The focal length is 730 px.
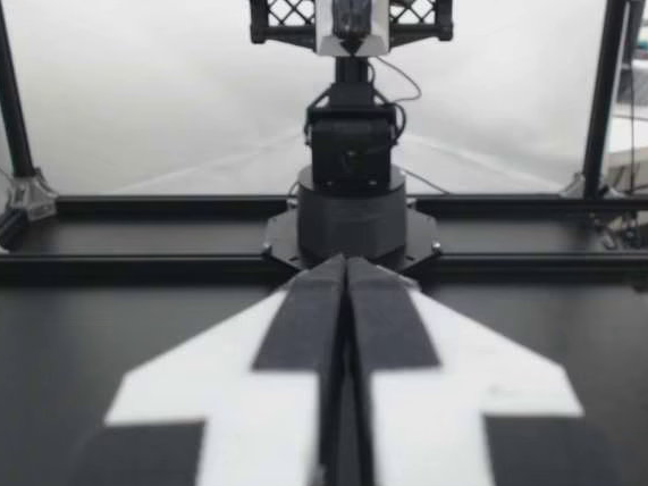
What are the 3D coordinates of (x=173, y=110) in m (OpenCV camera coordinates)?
(-0.204, -0.179, 0.988)

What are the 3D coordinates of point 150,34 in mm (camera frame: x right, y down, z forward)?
(-223, -268, 939)

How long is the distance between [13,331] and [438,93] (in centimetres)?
60.1

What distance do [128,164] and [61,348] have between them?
38.5 cm

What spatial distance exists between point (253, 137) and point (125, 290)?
0.345 m

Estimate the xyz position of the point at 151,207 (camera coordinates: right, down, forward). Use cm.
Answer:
(-22.3, -4.6, 94.7)

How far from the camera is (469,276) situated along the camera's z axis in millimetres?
776

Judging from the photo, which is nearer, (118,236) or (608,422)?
(608,422)

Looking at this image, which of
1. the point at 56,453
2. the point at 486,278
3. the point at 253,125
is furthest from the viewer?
the point at 253,125

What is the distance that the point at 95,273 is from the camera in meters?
0.801

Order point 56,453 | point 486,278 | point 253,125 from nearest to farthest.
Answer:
1. point 56,453
2. point 486,278
3. point 253,125

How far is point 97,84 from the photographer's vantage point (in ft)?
3.112

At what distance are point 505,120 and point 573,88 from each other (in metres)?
0.097

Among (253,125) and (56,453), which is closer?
(56,453)

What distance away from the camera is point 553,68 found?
0.913 metres

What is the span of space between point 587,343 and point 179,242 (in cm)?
47.5

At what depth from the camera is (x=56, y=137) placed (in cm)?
96.2

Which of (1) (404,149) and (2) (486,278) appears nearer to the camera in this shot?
(2) (486,278)

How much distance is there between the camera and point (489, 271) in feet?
2.568

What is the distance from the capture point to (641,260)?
0.771 m

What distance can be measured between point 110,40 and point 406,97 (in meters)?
0.394

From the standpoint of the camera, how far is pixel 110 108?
0.967 m

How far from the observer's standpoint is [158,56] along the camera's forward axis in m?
0.952
